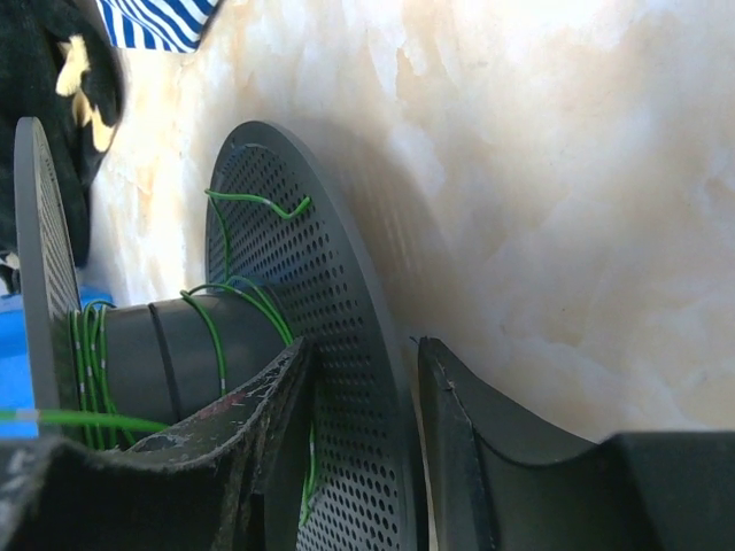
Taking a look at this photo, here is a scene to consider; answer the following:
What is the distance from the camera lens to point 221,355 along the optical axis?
0.556 feet

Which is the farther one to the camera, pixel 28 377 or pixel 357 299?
pixel 28 377

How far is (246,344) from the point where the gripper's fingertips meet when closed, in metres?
0.052

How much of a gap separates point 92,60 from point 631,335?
34.1cm

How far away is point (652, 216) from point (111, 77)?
33.7 centimetres

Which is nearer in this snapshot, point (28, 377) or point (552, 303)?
point (552, 303)

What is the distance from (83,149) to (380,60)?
34.3 cm

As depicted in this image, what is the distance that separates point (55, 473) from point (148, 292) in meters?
0.359

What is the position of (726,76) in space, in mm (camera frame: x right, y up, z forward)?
(63, 35, 84)

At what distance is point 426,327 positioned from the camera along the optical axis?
152 millimetres

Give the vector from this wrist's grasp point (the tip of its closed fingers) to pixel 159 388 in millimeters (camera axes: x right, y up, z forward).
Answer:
(-67, -14, 9)

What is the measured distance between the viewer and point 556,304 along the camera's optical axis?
0.383ft

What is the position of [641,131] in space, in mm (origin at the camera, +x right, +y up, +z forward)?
(54, 29, 96)

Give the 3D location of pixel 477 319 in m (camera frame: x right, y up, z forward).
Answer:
(0.030, -0.012, 0.137)

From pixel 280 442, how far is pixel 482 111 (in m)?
0.090

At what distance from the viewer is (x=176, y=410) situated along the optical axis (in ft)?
0.520

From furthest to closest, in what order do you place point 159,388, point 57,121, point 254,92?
1. point 57,121
2. point 254,92
3. point 159,388

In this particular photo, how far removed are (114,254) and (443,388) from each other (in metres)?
0.394

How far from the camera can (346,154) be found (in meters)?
0.167

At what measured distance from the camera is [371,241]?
0.540 feet

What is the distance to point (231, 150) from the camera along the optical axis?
20.5 centimetres

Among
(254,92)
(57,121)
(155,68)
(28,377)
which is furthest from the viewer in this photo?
(28,377)

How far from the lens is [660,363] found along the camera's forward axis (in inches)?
3.97

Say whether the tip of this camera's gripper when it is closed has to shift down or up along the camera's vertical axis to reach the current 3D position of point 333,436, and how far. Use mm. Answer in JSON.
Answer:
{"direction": "down", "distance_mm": 31}

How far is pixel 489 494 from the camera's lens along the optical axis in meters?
0.061

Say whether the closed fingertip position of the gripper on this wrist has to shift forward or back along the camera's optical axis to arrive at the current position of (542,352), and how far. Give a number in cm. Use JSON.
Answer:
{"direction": "back", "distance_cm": 2.7}

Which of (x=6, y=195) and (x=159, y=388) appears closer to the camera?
(x=159, y=388)
